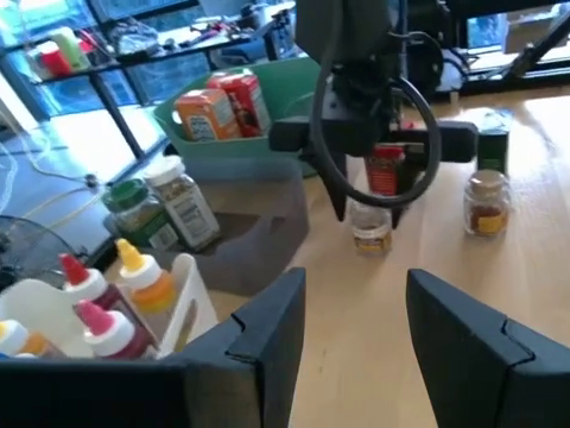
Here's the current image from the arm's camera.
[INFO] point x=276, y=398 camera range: 2.8 inches
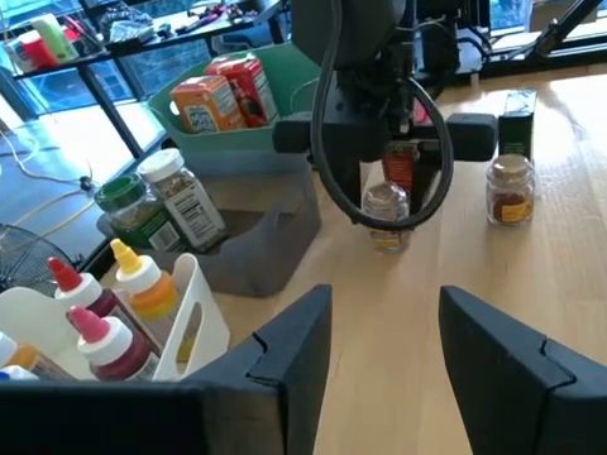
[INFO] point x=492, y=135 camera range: 11.2 inches
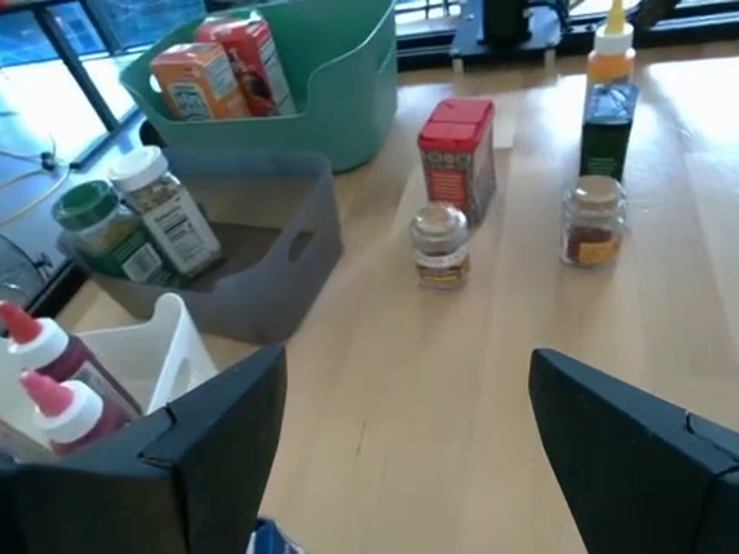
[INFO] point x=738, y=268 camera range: 13.1 inches
